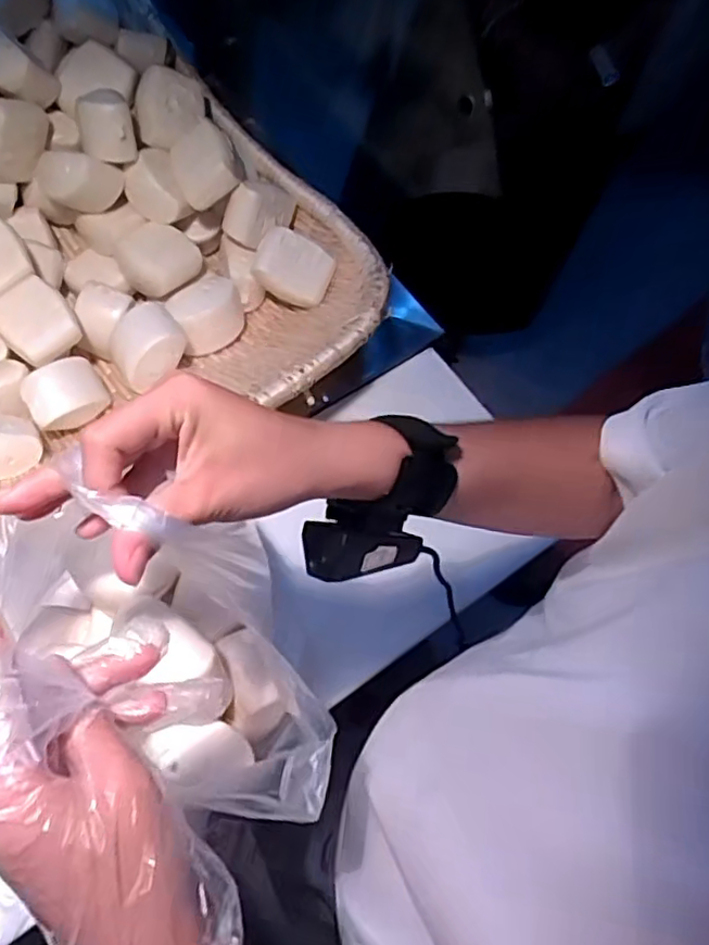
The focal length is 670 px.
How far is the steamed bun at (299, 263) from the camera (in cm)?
74.7
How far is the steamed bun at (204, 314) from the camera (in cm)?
74.4
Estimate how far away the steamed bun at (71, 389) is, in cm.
70.7
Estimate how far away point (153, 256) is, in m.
0.722
